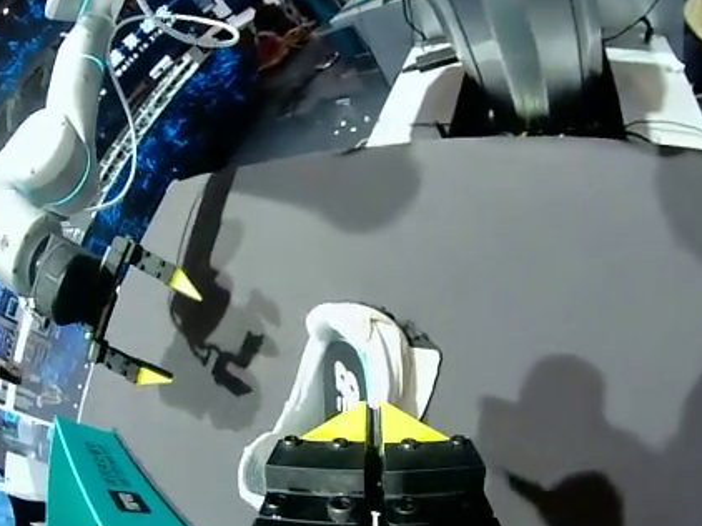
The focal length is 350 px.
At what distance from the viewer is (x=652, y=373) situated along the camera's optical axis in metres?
0.20

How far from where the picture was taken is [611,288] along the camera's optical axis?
0.810 feet

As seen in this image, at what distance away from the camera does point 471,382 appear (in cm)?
28.2

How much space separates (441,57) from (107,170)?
212.7 centimetres

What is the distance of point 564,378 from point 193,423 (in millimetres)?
471

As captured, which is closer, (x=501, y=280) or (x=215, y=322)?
(x=501, y=280)

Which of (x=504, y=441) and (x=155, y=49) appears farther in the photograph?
(x=155, y=49)

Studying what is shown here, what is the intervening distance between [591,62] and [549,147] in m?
0.42

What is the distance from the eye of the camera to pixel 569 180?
1.031ft

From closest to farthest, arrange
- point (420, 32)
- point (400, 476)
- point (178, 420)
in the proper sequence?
point (400, 476) → point (178, 420) → point (420, 32)

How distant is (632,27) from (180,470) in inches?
54.46

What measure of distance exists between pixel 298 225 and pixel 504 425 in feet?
1.22

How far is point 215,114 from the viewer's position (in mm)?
2500

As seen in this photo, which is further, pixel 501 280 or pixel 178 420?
pixel 178 420

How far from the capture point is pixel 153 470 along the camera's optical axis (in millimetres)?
441

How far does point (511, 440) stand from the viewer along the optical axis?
23.9cm

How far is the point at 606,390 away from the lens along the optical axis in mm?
214

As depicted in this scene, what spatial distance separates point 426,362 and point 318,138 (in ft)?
6.30

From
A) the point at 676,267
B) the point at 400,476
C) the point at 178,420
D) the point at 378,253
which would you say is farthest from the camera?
the point at 178,420

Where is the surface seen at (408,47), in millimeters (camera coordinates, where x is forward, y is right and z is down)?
(1022, 173, -732)

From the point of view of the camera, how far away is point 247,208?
59.6 centimetres

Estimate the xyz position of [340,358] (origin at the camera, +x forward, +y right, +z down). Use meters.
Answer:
(0.270, -0.009, 0.075)

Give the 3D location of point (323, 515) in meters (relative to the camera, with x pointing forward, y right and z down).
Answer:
(0.065, -0.008, 0.057)
